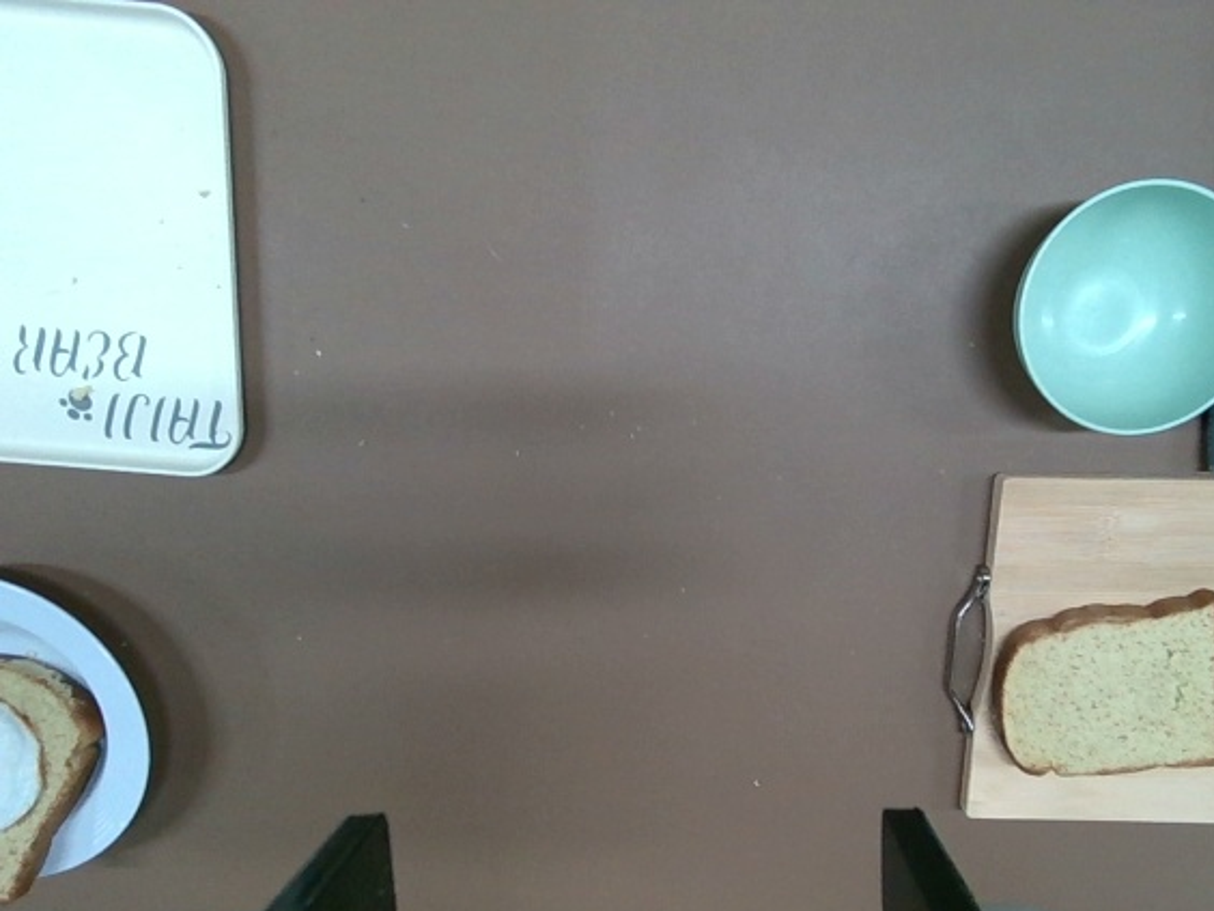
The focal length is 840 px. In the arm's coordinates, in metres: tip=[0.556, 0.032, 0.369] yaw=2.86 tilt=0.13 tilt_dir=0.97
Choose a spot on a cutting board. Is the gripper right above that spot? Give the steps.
Cutting board: pixel (1073, 539)
Where the gripper would land: (693, 477)
Error right in the image ~ 0.238 m
Error up in the image ~ -0.037 m
Image right, in the arm's axes = (cos(yaw), sin(yaw)) = (cos(2.86), sin(2.86)) = (-0.961, 0.278)
Image up, in the arm's axes = (-sin(yaw), cos(yaw)) = (-0.278, -0.961)
Move = error right * image right + error up * image up = 0.238 * (-0.961, 0.278) + (-0.037) * (-0.278, -0.961) = (-0.218, 0.102) m
Target = tip + move = (0.556, 0.032) + (-0.218, 0.102) = (0.338, 0.134) m
Length of the move = sqrt((-0.218)**2 + 0.102**2) = 0.241 m
Lined up (within 0.02 m)? 0.241 >= 0.02, so no
